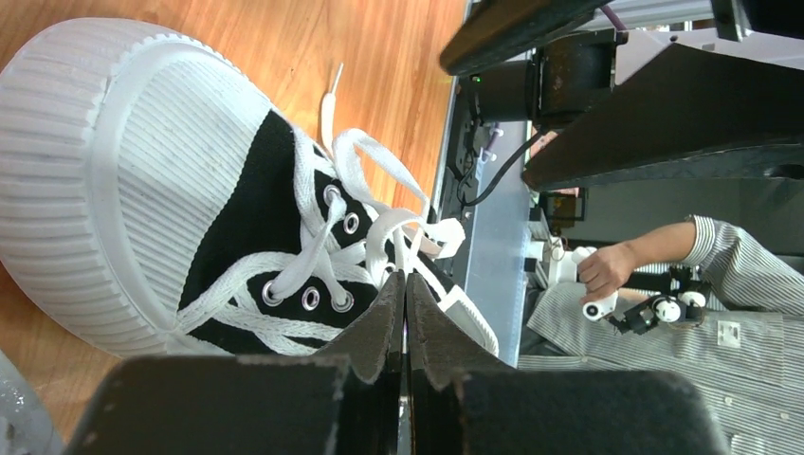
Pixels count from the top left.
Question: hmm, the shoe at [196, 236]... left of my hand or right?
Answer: left

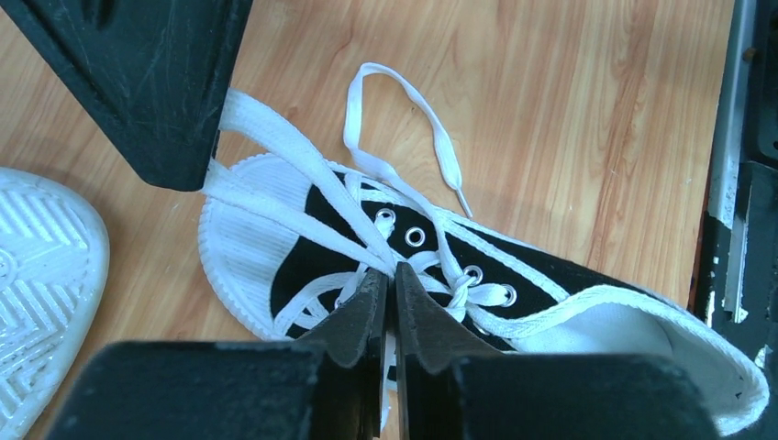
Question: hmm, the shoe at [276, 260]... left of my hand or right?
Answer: left

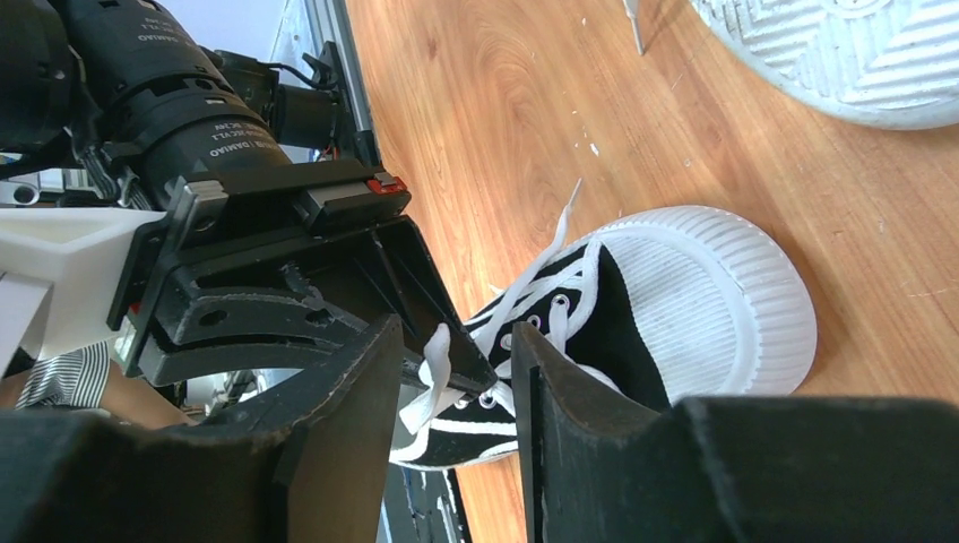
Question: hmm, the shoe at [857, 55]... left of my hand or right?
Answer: right

